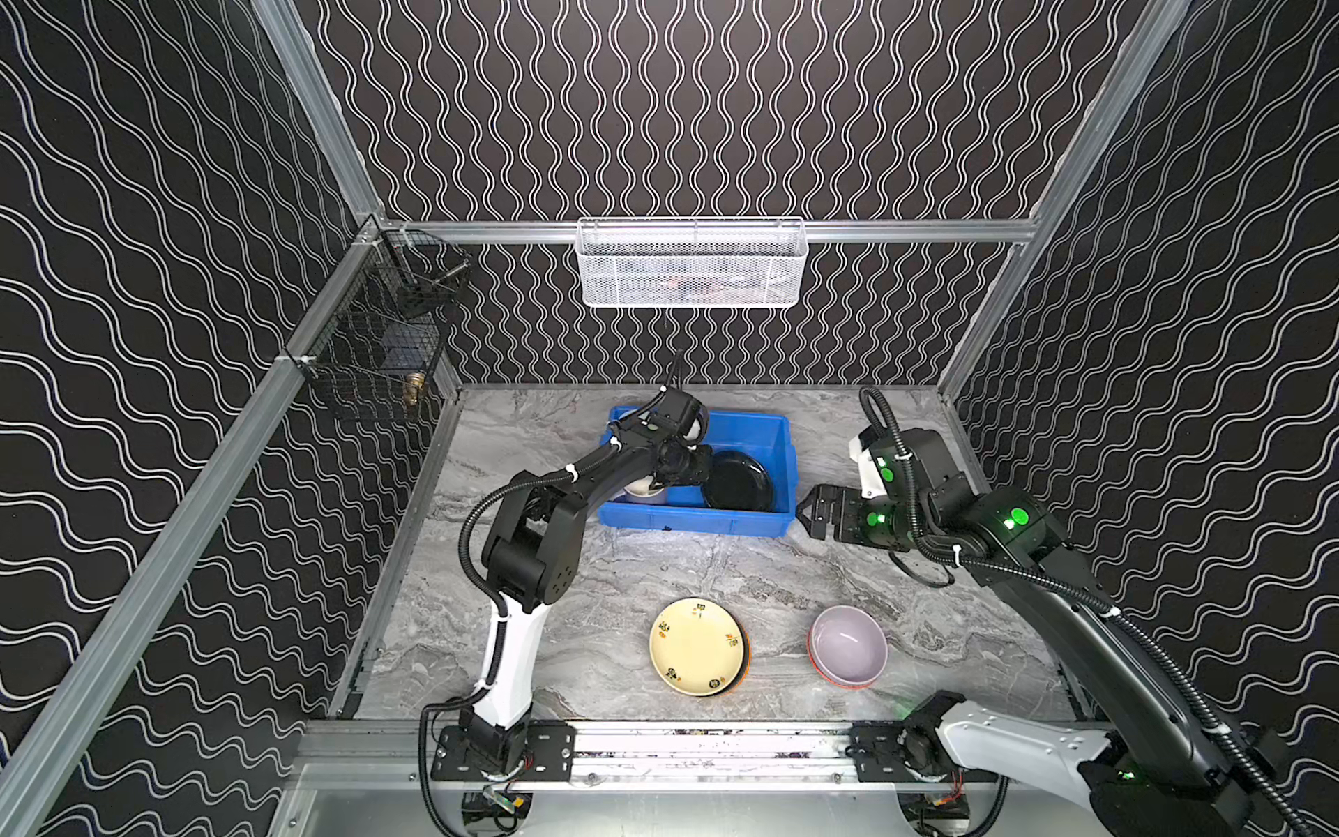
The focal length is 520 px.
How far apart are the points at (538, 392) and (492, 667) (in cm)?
73.0
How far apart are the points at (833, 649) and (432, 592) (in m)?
0.683
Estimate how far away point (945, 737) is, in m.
0.628
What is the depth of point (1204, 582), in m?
0.643
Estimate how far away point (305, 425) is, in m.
0.780
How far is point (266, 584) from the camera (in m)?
0.698
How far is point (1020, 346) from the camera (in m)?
1.012
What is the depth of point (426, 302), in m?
0.930
